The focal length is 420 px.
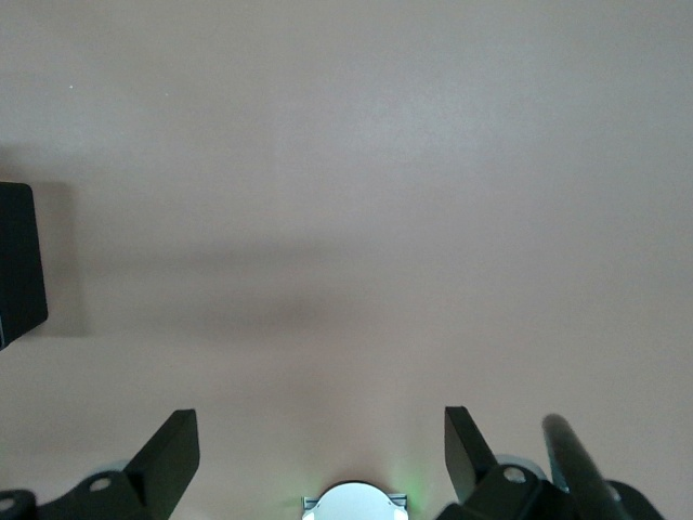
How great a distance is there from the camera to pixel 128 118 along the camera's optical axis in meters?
0.62

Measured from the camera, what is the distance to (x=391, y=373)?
697 mm

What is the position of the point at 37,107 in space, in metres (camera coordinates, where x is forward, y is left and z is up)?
(0.620, 0.466, 0.230)

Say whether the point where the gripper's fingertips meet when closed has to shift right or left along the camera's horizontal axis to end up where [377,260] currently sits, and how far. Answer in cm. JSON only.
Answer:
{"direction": "right", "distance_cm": 5.5}

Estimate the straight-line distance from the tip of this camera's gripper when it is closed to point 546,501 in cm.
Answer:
8.5

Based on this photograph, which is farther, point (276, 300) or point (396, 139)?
point (276, 300)

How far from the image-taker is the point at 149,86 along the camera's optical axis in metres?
0.61

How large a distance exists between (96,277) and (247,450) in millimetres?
385

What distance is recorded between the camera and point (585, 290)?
66.3cm

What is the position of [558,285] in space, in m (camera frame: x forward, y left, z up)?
(0.661, -0.331, -0.038)

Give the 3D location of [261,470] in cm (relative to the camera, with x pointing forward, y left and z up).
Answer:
(73.9, 15.6, -37.1)

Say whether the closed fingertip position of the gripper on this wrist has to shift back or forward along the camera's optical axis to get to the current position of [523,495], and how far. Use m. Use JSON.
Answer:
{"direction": "back", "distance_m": 0.063}

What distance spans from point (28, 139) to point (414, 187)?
1.934 feet

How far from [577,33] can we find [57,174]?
797 millimetres

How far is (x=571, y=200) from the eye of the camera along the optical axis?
0.64m

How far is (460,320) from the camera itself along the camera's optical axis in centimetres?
67.6

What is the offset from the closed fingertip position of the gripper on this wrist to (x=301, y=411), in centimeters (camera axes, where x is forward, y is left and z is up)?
(55.0, 7.1, -19.5)

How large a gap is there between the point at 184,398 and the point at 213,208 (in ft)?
1.08

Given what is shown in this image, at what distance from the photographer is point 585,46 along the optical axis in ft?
1.94

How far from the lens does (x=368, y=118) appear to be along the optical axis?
61.6cm

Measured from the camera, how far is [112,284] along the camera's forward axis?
2.212 ft

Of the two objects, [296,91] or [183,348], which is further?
[183,348]

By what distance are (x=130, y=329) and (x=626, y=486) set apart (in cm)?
73.3

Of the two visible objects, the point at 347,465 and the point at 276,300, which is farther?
the point at 347,465

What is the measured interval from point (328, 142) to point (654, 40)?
48.3 centimetres
